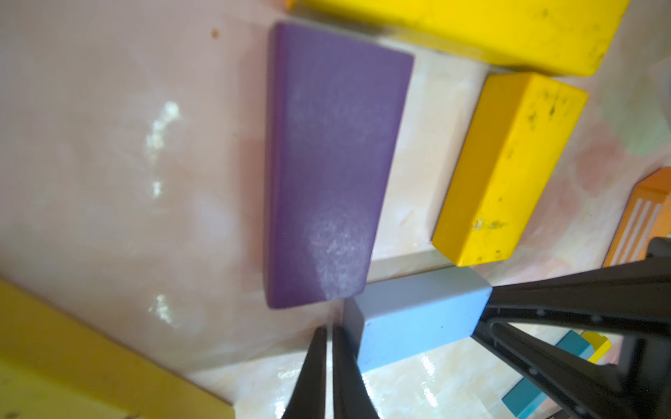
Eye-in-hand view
A gripper closing on the light blue block at pixel x=420, y=311 needs an opening of about 0.031 meters.
Edge to edge, the long yellow block at pixel x=527, y=111 spans 0.032 meters.
Between the light blue block at pixel x=420, y=311 and the purple block at pixel x=339, y=80, the one more in the foreground is the purple block.
The camera's distance to the long yellow block at pixel x=527, y=111 comes out to 0.066 meters.
